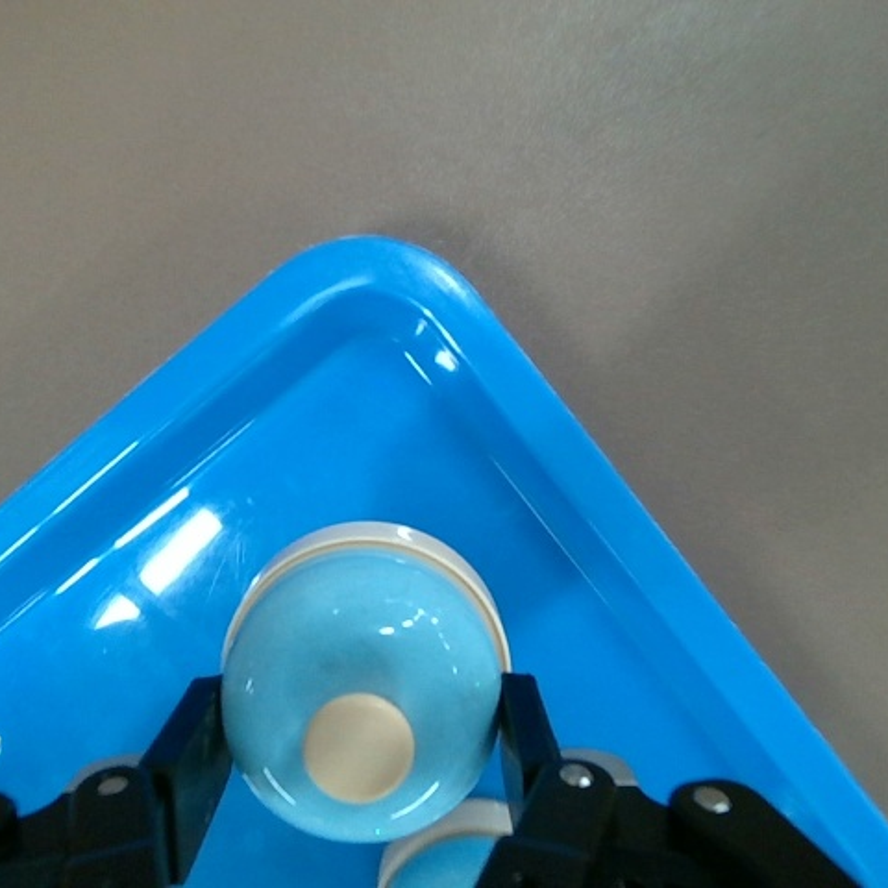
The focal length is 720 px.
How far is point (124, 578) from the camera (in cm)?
23.1
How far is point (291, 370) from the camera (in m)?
0.211
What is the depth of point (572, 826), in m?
0.100
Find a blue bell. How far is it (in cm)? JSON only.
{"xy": [361, 681], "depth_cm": 13.2}
